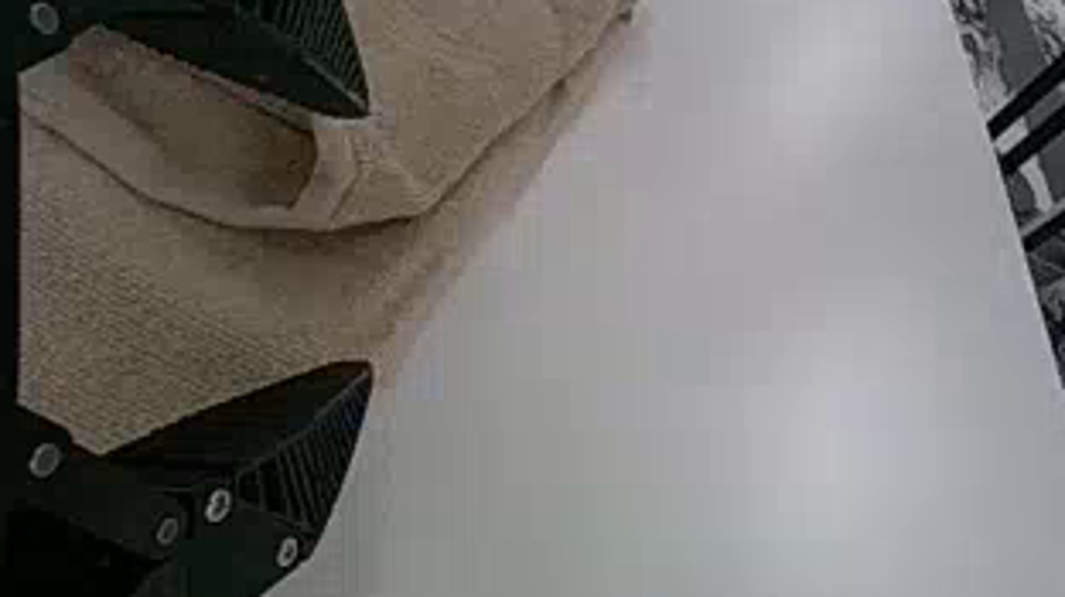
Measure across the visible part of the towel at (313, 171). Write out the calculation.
Real span ≈ 13.8 cm
Edges: (130, 41), (453, 270)
Span in the image = √((453 − 130)² + (270 − 41)²) = 396 px
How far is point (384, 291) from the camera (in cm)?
24.4
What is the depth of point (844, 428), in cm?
31.3
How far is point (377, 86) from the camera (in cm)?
29.2
